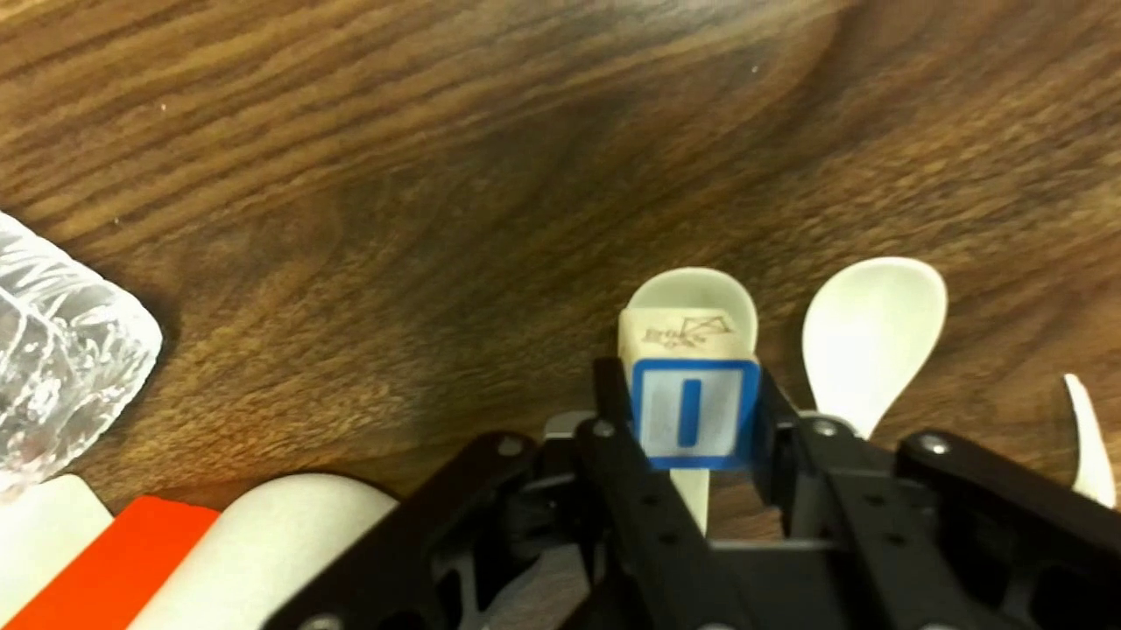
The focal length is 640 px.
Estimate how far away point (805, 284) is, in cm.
18.0
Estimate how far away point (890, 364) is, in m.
0.180
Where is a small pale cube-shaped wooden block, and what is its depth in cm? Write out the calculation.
Position in the image: (690, 366)
Opposite edges: (688, 309), (688, 467)
Size in the image = 467 − 309 = 158 px
Physical size ≈ 4.0 cm
Distance = focal length × physical size ÷ size in the image = 640 × 4.0 ÷ 158 = 16.2 cm
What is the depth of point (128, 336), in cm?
16.6
